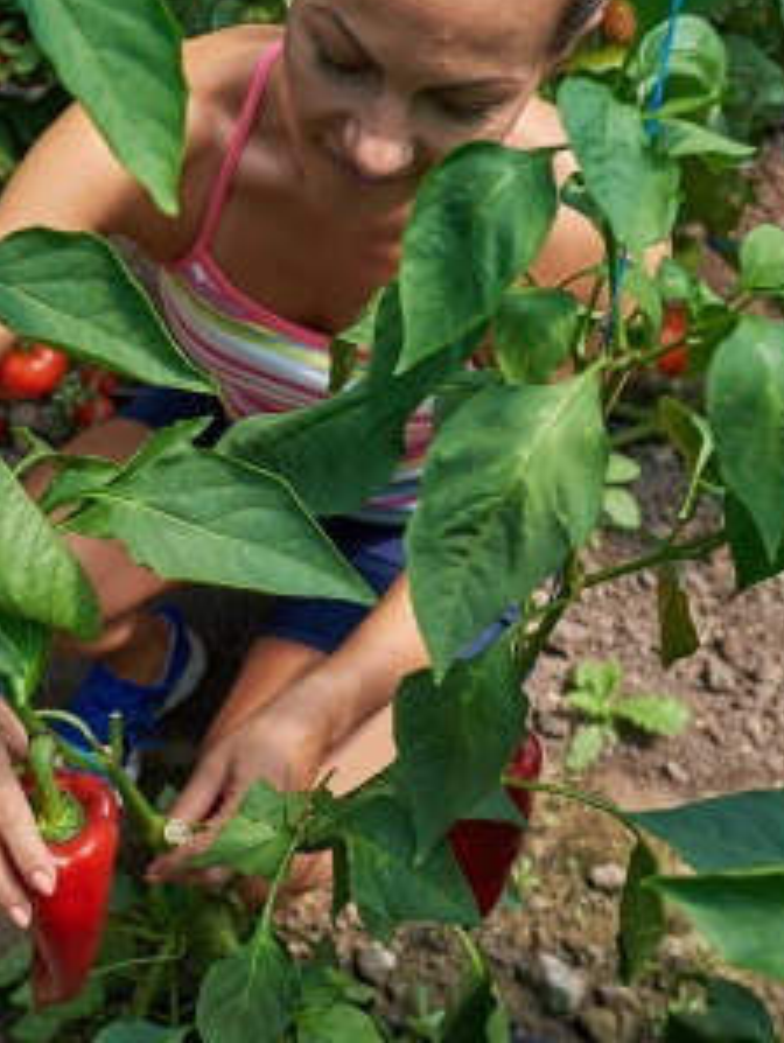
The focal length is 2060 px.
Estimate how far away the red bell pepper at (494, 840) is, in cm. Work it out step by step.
Edges: (534, 731), (468, 887)
Actual size ≈ 12.4 cm
Size in the image = √((534 - 468)² + (887 - 731)²) = 169 px
Depth = focal length × actual size / size in the image = 2060 × 12.4 / 169 = 151.1 cm
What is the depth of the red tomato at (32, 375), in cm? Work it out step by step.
Edges: (0, 372), (67, 372)
Actual size ≈ 8.3 cm
Size in the image = 67 - 0 = 67 px
Depth = focal length × actual size / size in the image = 2060 × 8.3 / 67 = 255.2 cm
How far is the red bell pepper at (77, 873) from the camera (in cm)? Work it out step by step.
Edges: (91, 772), (52, 1005)
Actual size ≈ 15.7 cm
Size in the image = √((91 - 52)² + (1005 - 772)²) = 236 px
Depth = focal length × actual size / size in the image = 2060 × 15.7 / 236 = 137.0 cm
